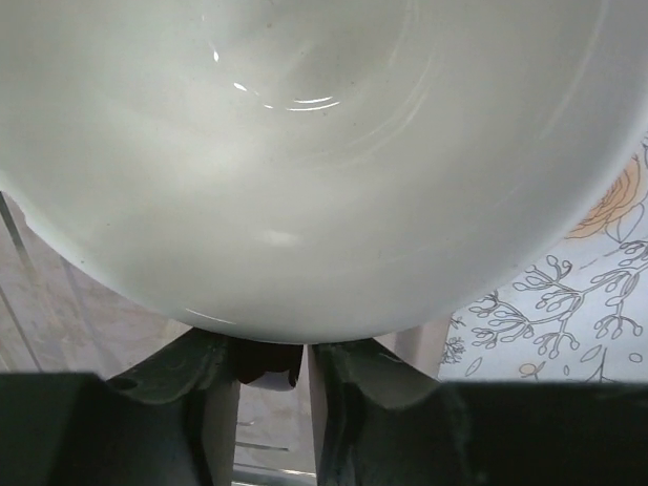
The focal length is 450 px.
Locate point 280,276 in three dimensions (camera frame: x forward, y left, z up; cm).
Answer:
(10.7, 1.0, -0.8)

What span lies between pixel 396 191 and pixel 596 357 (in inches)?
5.71

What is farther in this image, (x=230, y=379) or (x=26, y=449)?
(x=230, y=379)

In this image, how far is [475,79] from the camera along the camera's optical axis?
0.11 m

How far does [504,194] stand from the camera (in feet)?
0.33

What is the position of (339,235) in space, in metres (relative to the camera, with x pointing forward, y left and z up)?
(0.113, -0.004, 0.002)

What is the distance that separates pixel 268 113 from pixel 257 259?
48 mm

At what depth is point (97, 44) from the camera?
0.11 m

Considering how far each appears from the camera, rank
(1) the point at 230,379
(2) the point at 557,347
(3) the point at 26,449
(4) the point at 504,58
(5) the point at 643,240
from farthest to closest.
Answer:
(2) the point at 557,347, (5) the point at 643,240, (4) the point at 504,58, (1) the point at 230,379, (3) the point at 26,449

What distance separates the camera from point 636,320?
18.9 cm

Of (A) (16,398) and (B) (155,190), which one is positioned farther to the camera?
(B) (155,190)

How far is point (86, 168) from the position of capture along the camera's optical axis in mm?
102

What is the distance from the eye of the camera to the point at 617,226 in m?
0.17

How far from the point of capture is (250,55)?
5.09 inches

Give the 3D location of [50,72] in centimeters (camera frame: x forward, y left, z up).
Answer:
(9.9, 6.3, 3.9)

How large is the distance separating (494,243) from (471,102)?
0.04 m

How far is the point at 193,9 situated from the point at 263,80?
26 millimetres

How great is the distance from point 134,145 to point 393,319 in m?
0.08

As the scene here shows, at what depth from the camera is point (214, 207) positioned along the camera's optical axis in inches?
4.59

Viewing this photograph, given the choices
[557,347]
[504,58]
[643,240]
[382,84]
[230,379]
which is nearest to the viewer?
[230,379]

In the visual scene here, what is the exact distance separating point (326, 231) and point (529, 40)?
61 mm

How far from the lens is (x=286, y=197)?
0.12m

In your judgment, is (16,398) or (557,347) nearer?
(16,398)
